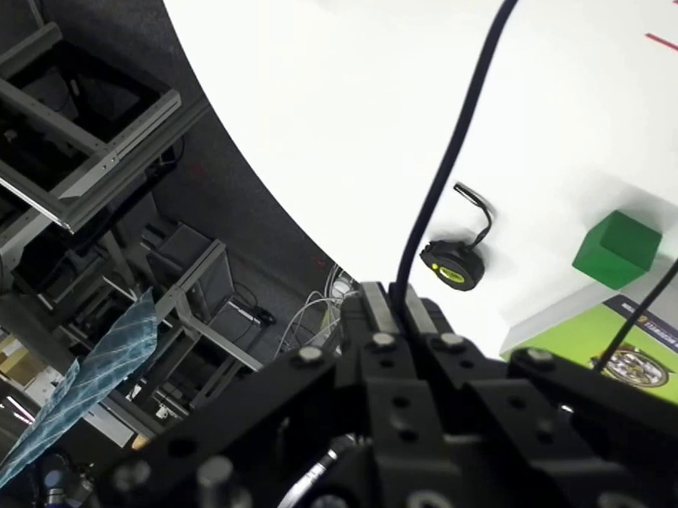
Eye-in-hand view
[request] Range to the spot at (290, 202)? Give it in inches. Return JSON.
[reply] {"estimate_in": 39.4}
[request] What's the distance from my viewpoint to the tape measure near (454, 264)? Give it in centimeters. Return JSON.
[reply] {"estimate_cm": 78.2}
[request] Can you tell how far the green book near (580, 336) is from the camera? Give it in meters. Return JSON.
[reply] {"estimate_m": 0.718}
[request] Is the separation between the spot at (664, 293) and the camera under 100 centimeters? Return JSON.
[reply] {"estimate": true}
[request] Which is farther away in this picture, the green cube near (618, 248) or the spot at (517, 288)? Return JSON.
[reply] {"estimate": "spot at (517, 288)"}
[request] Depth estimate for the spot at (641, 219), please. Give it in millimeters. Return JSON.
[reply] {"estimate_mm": 585}
